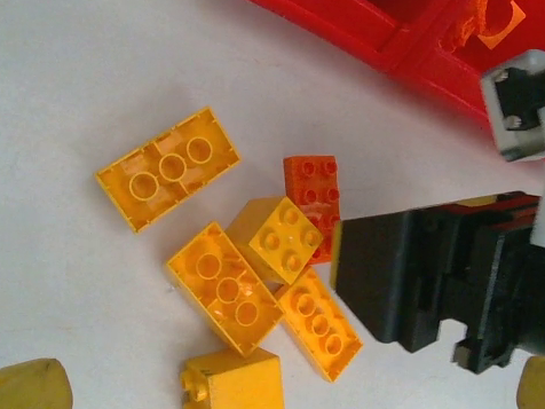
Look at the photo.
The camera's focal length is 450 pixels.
(1) Can you see the orange brick? Write 1 for yes and 0 for no.
Solution: 1
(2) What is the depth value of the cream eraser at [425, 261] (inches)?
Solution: Not found.
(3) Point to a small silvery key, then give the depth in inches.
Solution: Not visible.
(4) distance from camera to the surface at [478, 85] (inches)?
Solution: Approx. 11.6 inches.
